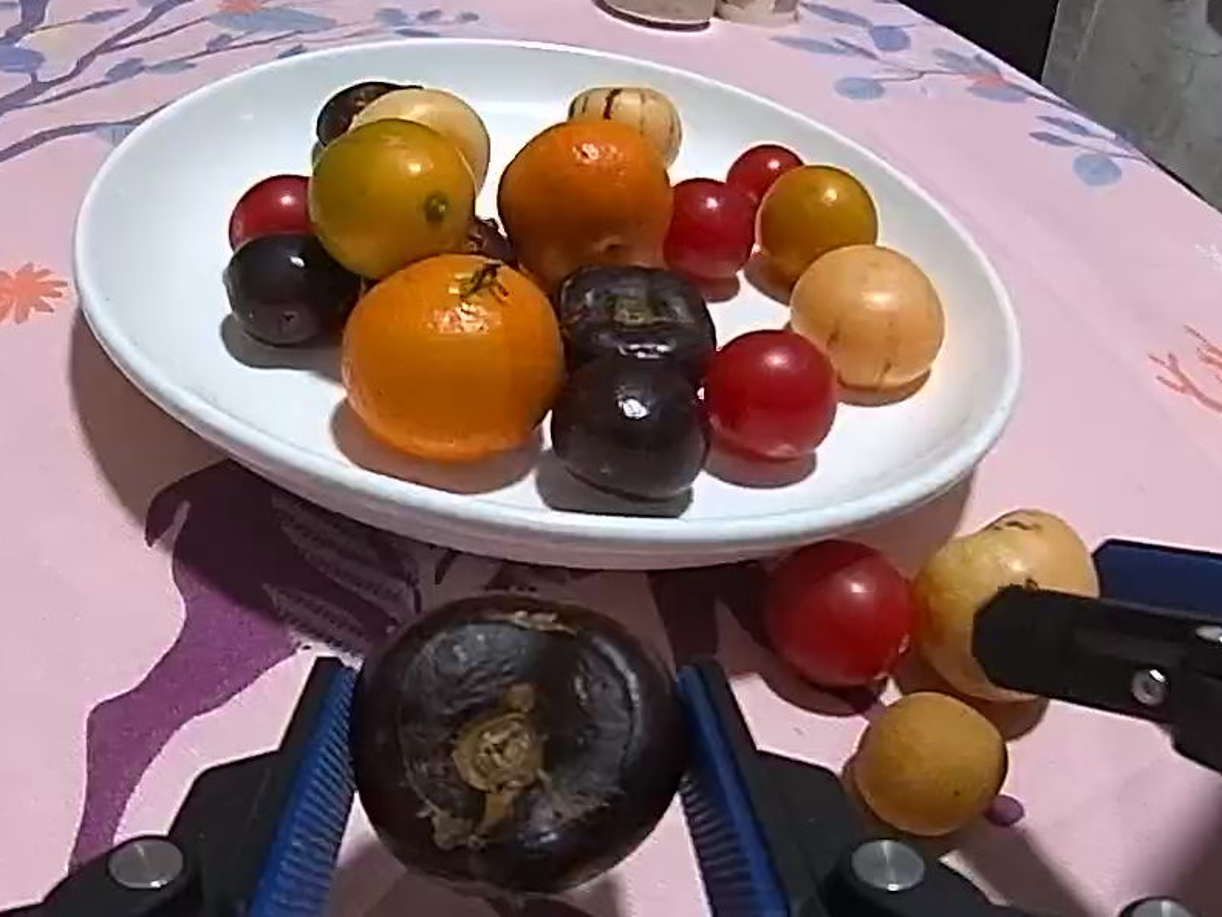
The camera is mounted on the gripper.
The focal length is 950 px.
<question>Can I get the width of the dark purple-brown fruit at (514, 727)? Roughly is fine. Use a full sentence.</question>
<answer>Side to side, the width of the dark purple-brown fruit at (514, 727) is about 4 cm.</answer>
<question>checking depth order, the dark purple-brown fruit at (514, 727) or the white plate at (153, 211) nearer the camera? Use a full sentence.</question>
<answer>Measured from the camera, the closer of the dark purple-brown fruit at (514, 727) and the white plate at (153, 211) is the dark purple-brown fruit.</answer>
